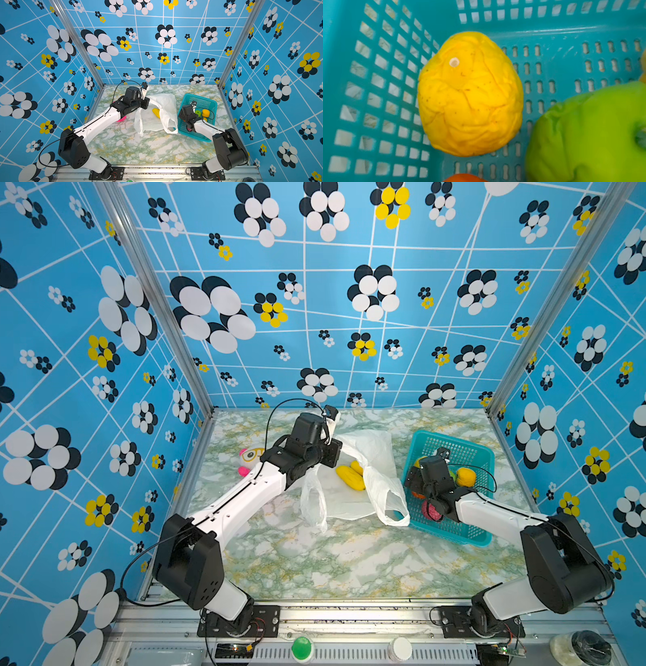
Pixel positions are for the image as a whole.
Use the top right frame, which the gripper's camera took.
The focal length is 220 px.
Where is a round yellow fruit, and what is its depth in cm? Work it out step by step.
Location: (469, 92)
Opposite edges: (418, 102), (522, 86)
Size in pixels = sqrt((522 - 418)**2 + (102 - 86)**2) = 105 px
Physical size ~ 5.7 cm
Depth = focal length * physical size / size in pixels = 220 * 5.7 / 105 = 11.9 cm
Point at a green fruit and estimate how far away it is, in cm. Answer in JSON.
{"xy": [613, 157], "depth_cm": 8.9}
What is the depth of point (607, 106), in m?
0.10
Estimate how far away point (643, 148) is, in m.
0.09
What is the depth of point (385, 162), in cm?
12.1
